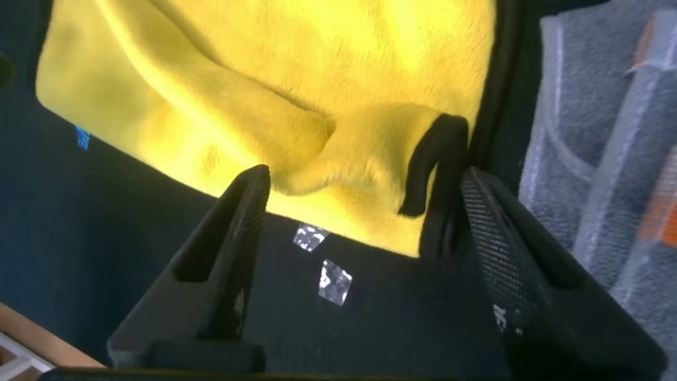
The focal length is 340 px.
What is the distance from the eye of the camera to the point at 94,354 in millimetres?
328

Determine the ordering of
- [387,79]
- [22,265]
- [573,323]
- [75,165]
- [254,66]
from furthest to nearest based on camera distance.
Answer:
[22,265] > [75,165] > [254,66] > [387,79] > [573,323]

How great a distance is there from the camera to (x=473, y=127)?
16.2 centimetres

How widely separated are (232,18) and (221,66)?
0.027m

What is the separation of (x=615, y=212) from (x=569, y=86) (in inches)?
2.11

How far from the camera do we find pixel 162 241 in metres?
0.256

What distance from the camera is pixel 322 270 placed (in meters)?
0.213

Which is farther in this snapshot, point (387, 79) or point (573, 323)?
point (387, 79)

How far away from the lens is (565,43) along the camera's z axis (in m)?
0.137

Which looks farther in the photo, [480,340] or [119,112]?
[119,112]

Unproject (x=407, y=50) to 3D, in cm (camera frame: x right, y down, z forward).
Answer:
(3.4, -6.8, 16.2)

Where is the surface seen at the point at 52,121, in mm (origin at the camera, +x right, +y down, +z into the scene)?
(-226, -58, 271)

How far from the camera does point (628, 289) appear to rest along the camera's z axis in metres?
0.134

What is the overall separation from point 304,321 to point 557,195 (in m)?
0.164

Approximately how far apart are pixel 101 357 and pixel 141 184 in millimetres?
197

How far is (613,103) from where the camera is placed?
0.434ft

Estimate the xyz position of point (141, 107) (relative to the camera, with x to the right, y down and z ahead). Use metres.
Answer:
(-0.122, -0.055, 0.214)

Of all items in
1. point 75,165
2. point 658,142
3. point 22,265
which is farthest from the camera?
point 22,265

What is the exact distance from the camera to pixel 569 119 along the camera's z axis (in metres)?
0.140

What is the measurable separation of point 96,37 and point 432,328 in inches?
10.80

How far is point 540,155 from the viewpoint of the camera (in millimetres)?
149

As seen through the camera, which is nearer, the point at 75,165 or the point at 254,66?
the point at 254,66

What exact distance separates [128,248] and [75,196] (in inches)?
2.58
